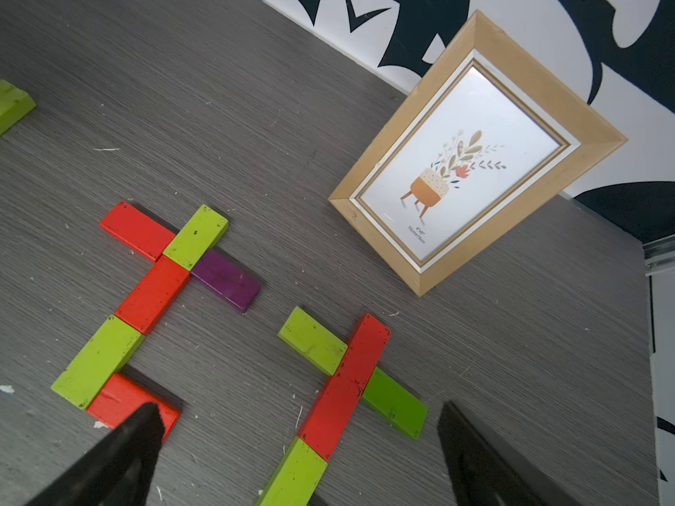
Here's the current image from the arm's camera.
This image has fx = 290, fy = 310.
* **the purple block overall length:** 0.059 m
* **the purple block depth (from camera):** 0.263 m
